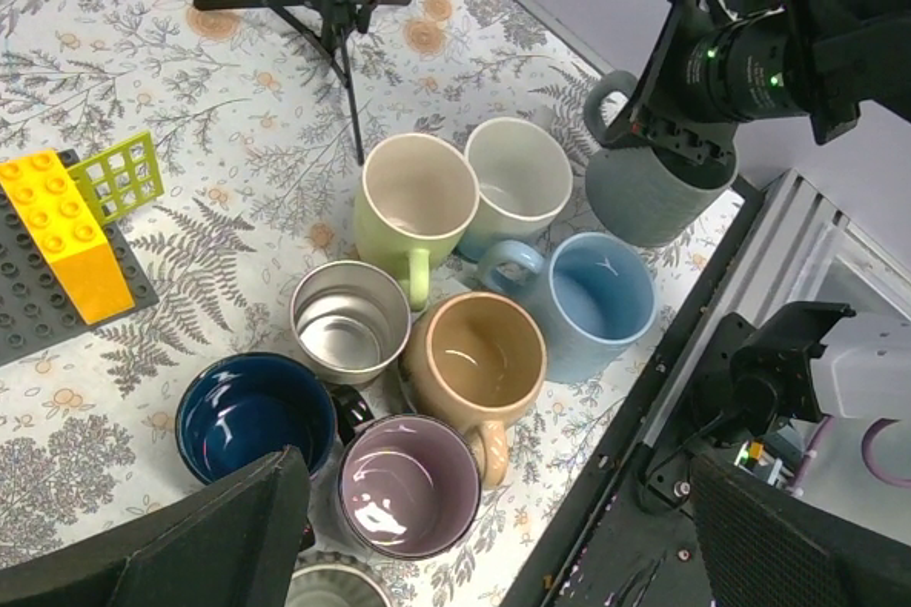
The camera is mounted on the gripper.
### How far must you still advance to be level with the yellow block at column 65, row 231?
roughly 20.9 centimeters

### gripper pushed 20 centimeters where it points... still short of the green block at column 119, row 172? Write 1 for yes and 0 for no.
1

### How far forward until the jaws are level with the navy cup?
roughly 18.9 centimeters

### Determine if the navy cup is positioned left of the end effector. Write 1 for yes and 0 for no.
1

### To center the gripper on the yellow block at column 65, row 231, go left or right?
left

### Do you need to move left to be aligned with the green block at column 119, row 172? Write 1 for yes and 0 for no.
1

